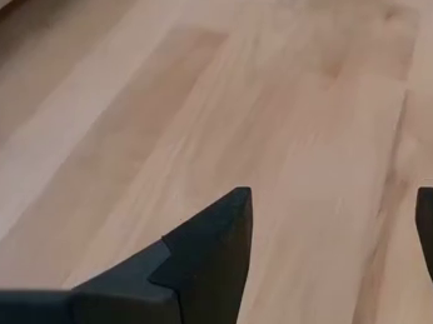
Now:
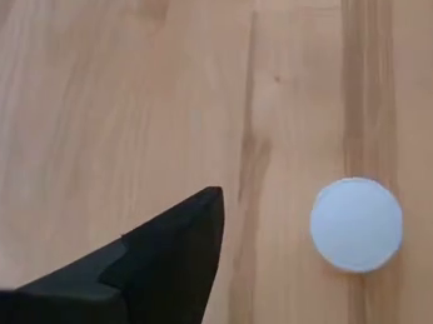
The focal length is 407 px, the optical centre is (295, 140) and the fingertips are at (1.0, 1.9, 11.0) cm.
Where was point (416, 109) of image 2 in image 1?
out of view
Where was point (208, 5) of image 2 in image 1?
[371, 78]
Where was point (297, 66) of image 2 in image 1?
out of view
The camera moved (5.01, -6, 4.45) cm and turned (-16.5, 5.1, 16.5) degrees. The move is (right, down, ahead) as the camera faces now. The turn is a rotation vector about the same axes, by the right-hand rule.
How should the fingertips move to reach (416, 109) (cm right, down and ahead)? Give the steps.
Match in image 1: out of view, so can't triangulate
Depth ≈ 18.8 cm
Right of the camera = (x − centre x) × depth / focal length = (416 − 295) × 18.8 / 407 = 5.6 cm
Down from the camera = (y − centre y) × depth / focal length = (109 − 140) × 18.8 / 407 = -1.4 cm
From the fingertips = (right, down, depth) − fingertips = (5.6, -1.4, 18.8) − (1.0, 1.9, 11.0) = (4.6, -3.3, 7.8) cm
Between the fingers? no
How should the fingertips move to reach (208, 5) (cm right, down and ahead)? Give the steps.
Match in image 1: (371, 78)
Lens distortion: small
Corrected for the turn = (371, 78) rotated by (16.5, -5.1, -16.5) degrees = (300, -64)
Parallax in x = 300 − 208 = 92 px
Pixels from centre = 300 − 295 = 5 px
Depth = (focal length × move right − pixels from centre × move ahead) / parallax = (407 × 5.01 − 5 × 4.45) / 92 = (2039.07 − 22.25) / 92 = 2016.82 / 92 = 21.9 cm
Right of the camera = (x − centre x) × depth / focal length = (208 − 295) × 21.9 / 407 = -4.7 cm
Down from the camera = (y − centre y) × depth / focal length = (5 − 140) × 21.9 / 407 = -7.3 cm
From the fingertips = (right, down, depth) − fingertips = (-4.7, -7.3, 21.9) − (1.0, 1.9, 11.0) = (-5.7, -9.2, 10.9) cm
Between the fingers? no
